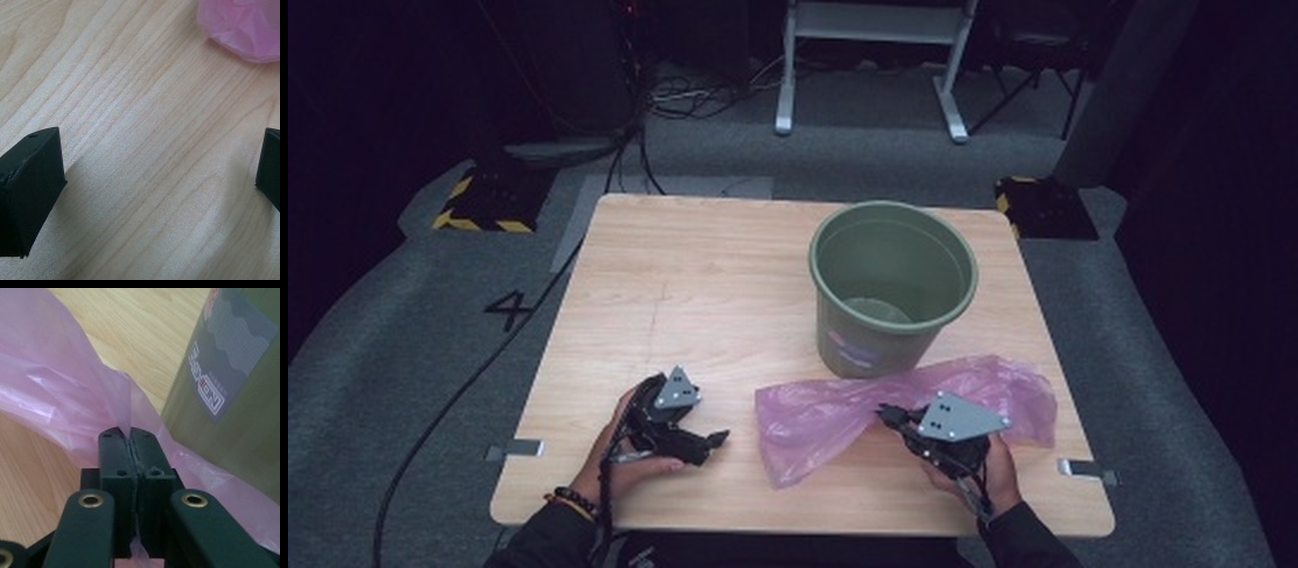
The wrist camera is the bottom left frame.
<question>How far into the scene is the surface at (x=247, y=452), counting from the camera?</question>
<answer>The surface at (x=247, y=452) sits about 15.2 cm away.</answer>
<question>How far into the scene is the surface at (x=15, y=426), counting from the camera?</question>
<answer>The surface at (x=15, y=426) sits about 19.5 cm away.</answer>
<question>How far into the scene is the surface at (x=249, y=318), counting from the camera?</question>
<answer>The surface at (x=249, y=318) sits about 13.0 cm away.</answer>
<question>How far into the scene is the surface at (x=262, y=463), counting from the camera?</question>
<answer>The surface at (x=262, y=463) sits about 14.9 cm away.</answer>
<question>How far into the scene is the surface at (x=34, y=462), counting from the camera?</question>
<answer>The surface at (x=34, y=462) sits about 18.1 cm away.</answer>
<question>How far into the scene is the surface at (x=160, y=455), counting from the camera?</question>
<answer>The surface at (x=160, y=455) sits about 9.1 cm away.</answer>
